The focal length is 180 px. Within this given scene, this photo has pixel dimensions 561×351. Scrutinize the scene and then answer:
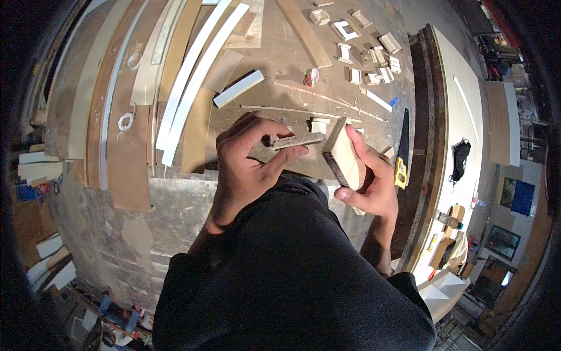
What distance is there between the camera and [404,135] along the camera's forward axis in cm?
72.6

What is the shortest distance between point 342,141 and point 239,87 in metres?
0.50

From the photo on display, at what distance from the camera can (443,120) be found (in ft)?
2.78

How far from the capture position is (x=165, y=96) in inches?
19.47

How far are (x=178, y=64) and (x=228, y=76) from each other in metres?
0.20

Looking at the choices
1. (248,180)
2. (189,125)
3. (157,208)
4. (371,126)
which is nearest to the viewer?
(248,180)

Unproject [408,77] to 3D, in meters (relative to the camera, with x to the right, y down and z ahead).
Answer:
(0.655, -0.515, 0.685)

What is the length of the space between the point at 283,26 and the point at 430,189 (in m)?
1.33

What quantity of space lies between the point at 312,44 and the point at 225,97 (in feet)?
1.32

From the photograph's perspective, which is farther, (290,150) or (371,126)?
(371,126)

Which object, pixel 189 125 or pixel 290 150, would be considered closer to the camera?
pixel 290 150

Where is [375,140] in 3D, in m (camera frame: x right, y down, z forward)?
(0.391, -0.147, 0.697)

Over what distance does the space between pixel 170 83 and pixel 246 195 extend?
0.57 meters

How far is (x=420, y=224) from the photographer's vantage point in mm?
1021

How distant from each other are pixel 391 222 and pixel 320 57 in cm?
63.7

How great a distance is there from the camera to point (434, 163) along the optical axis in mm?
965

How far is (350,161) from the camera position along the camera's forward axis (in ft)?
0.75

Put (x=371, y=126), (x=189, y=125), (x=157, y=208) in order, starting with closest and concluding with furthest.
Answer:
1. (x=189, y=125)
2. (x=371, y=126)
3. (x=157, y=208)

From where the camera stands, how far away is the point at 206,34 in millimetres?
468

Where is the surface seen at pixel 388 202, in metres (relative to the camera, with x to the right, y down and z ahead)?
(0.160, 0.042, 0.242)

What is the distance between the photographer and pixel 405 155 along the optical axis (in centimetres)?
74.0

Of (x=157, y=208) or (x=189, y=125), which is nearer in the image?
(x=189, y=125)

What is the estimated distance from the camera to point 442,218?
0.96m
